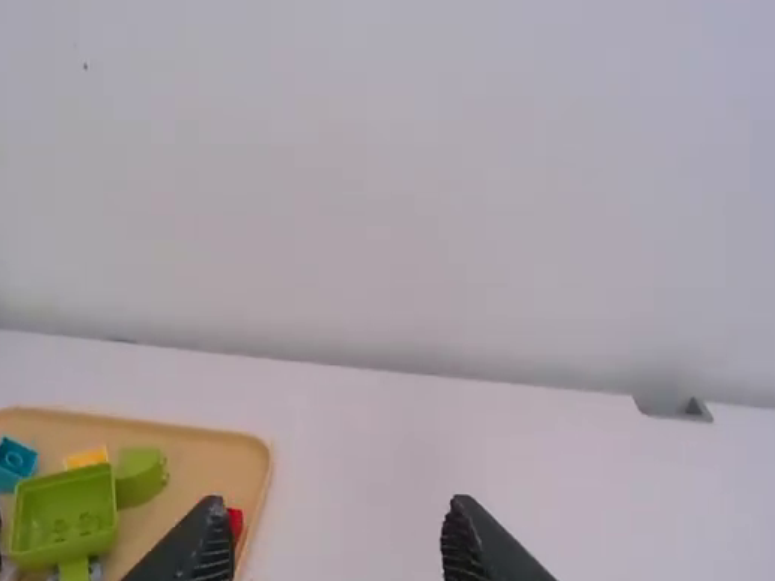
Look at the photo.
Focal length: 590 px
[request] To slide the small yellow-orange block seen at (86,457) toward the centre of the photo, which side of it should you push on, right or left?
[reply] left
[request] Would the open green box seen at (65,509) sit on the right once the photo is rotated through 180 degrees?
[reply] yes
